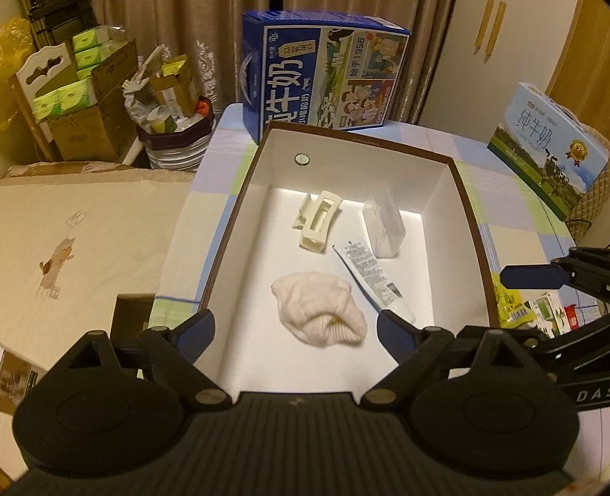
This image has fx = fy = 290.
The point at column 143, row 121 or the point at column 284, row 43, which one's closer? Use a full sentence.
Checking the point at column 284, row 43 against the point at column 143, row 121, the one with less depth is the point at column 284, row 43.
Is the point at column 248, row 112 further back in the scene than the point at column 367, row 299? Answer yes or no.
Yes.
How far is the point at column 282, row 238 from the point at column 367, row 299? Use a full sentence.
The actual distance between the point at column 282, row 238 and the point at column 367, row 299 is close to 13.3 cm.
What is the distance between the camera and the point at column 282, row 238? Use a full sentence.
The distance from the camera to the point at column 282, row 238 is 37.7 cm.
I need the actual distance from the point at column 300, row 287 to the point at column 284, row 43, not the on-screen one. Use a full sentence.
The 3D distance between the point at column 300, row 287 and the point at column 284, row 43 comes to 33.3 cm.
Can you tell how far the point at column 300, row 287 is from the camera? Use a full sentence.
The point at column 300, row 287 sits 28.9 cm from the camera.
